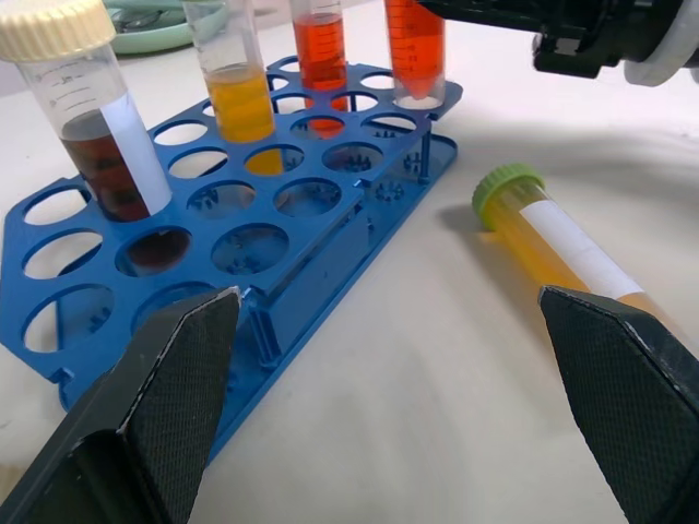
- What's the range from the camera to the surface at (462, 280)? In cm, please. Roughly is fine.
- Looks like 20 cm.
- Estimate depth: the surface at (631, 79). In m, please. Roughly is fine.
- 0.19 m or so.
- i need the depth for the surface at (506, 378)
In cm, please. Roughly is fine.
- 16 cm, roughly.
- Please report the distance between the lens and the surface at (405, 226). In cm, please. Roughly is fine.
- 23 cm.
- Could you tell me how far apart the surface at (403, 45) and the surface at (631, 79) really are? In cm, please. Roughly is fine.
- Around 11 cm, point to point.
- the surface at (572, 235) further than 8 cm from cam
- yes
